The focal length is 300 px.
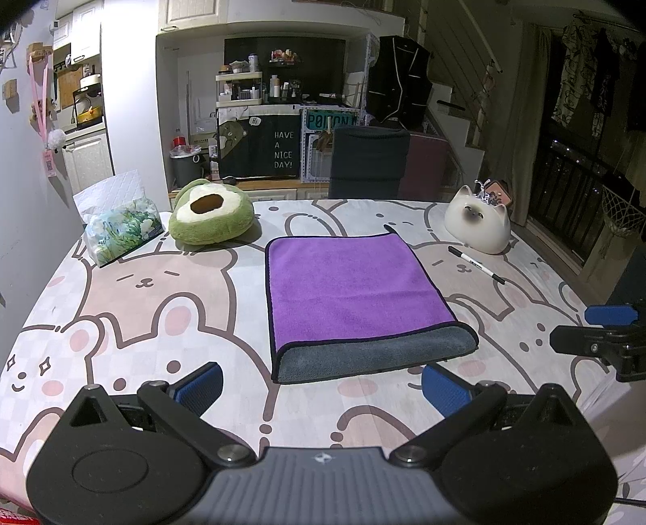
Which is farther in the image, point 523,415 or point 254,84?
point 254,84

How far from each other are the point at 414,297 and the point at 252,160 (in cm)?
199.3

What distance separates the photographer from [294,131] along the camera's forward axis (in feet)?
6.430

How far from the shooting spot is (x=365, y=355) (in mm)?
380

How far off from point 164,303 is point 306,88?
7.529 feet

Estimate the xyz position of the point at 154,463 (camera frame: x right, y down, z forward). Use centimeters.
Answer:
(-3.6, 3.6, 5.0)

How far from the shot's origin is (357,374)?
37.4cm

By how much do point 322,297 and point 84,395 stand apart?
0.409m

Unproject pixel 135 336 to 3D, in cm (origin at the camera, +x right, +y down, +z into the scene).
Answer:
(-28.1, 6.1, 38.8)

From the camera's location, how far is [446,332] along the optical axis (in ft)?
1.366

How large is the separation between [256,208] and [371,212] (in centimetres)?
28.6

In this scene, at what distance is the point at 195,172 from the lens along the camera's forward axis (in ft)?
6.634

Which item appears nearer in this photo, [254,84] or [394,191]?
[394,191]

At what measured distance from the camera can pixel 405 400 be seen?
1.141ft

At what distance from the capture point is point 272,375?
0.355 metres

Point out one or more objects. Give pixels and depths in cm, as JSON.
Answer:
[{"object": "tablecloth", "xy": [161, 307], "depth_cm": 43.7}]

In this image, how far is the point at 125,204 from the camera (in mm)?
525

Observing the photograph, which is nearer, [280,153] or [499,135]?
[280,153]
